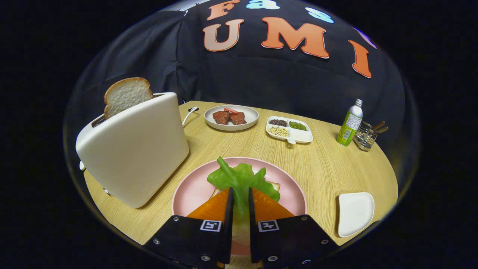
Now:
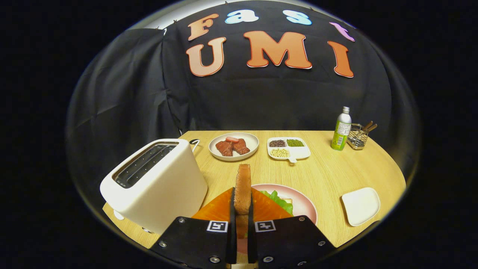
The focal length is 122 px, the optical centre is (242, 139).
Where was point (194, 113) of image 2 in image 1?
[200, 86]
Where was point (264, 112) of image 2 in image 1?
[272, 92]
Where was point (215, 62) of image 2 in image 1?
[229, 40]
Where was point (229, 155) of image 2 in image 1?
[223, 123]
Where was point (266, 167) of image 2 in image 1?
[260, 143]
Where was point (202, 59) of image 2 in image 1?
[217, 37]
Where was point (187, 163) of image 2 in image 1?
[166, 112]
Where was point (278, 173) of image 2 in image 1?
[272, 153]
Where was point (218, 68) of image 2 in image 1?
[231, 45]
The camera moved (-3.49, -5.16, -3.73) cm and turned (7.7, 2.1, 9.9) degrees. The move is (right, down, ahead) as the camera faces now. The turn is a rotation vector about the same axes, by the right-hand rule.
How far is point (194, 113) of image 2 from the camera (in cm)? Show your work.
Same point in image 1: (200, 86)
Lens distortion: too large to triangulate
Estimated depth ≈ 91.5 cm
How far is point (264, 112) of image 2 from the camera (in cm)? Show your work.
Same point in image 1: (272, 92)
Lens distortion: too large to triangulate
Estimated depth ≈ 73.5 cm
